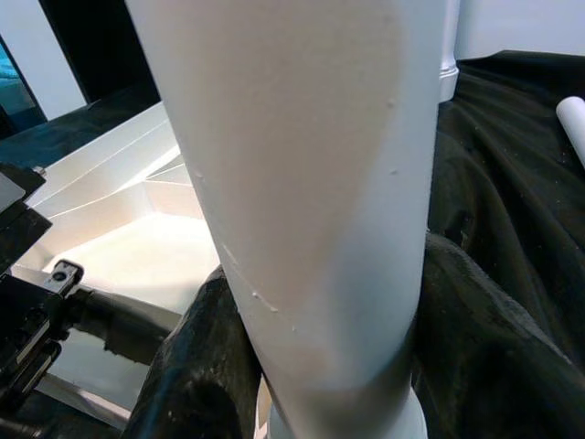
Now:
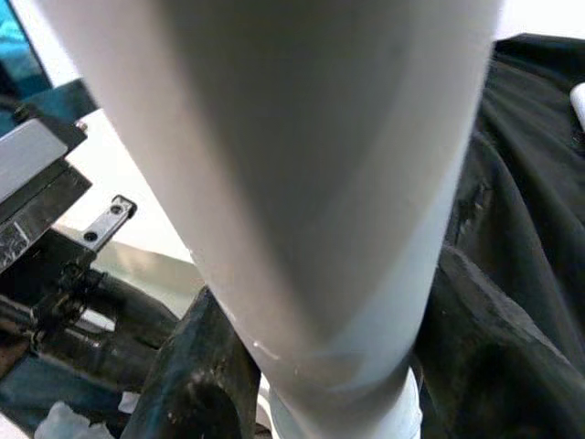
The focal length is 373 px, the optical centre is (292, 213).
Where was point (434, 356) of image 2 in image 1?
on the gripper
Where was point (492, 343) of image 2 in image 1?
on the gripper
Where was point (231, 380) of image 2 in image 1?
on the gripper
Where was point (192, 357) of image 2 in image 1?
on the gripper
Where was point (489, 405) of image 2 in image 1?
on the gripper
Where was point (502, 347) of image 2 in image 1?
on the gripper
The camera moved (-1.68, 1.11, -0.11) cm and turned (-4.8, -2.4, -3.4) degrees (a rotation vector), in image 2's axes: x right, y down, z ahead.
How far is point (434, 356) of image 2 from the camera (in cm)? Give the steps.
Same point in image 1: it moves with the camera, so can't triangulate
Depth by eye ~ 6.3 cm
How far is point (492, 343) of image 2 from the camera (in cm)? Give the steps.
Same point in image 1: it moves with the camera, so can't triangulate
Depth by eye ~ 5.7 cm
